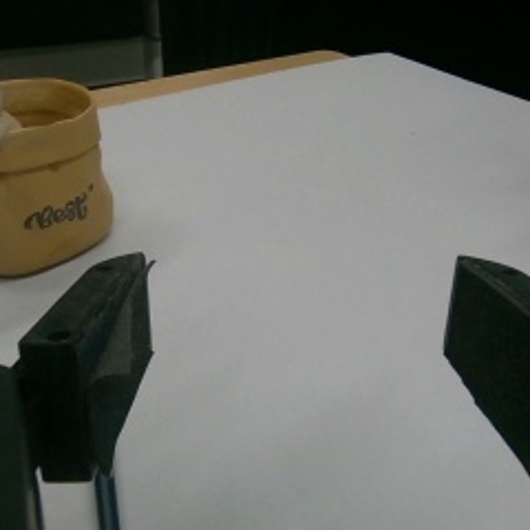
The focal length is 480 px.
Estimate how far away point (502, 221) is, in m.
0.33
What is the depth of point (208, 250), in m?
0.28
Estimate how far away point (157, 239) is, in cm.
28.7
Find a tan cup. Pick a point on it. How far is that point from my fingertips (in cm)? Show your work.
Where the fingertips would meet: at (293, 297), depth ≈ 11.4 cm
Tan cup: at (29, 193), depth ≈ 22.5 cm
Ahead = object depth - fingertip depth = 22.5 - 11.4 = 11.1 cm
Right of the fingertips ≈ -11.4 cm
Down from the fingertips ≈ -4.1 cm
Total distance = √(ahead² + right² + down²) = √(11.1² + (-11.4)² + (-4.1)²) = 16.4 cm
